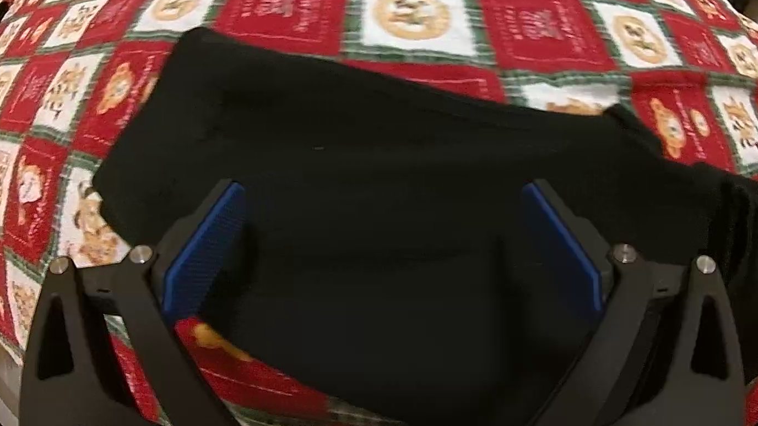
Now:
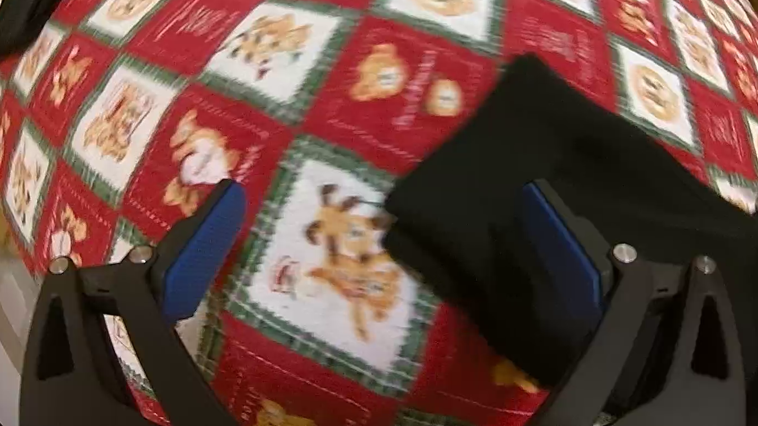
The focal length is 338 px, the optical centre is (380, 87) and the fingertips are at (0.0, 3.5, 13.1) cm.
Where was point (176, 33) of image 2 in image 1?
[20, 102]
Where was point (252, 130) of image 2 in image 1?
[49, 157]
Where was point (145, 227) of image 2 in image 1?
[14, 246]
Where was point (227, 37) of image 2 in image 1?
[44, 95]
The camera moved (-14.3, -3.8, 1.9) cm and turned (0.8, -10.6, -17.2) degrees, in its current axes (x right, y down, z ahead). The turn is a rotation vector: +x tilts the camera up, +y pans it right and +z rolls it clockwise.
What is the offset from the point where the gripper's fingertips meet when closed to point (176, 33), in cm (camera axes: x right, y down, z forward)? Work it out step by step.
Match in image 1: (20, 102)
Lens distortion: too large to triangulate
Depth by eye ≈ 22.1 cm
Right of the camera ≈ -15.6 cm
Down from the camera ≈ -4.1 cm
From the fingertips = (right, down, depth) - fingertips = (-15.6, -4.1, 22.1) - (0.0, 3.5, 13.1) = (-15.6, -7.6, 9.0) cm
Would closing now pinch that exact spot? no
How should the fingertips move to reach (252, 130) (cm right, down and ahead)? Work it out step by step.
Match in image 1: (49, 157)
Lens distortion: too large to triangulate
Depth by eye ≈ 17.1 cm
Right of the camera ≈ -6.9 cm
Down from the camera ≈ 2.3 cm
From the fingertips = (right, down, depth) - fingertips = (-6.9, 2.3, 17.1) - (0.0, 3.5, 13.1) = (-6.9, -1.2, 4.0) cm
Would closing now pinch that exact spot? no
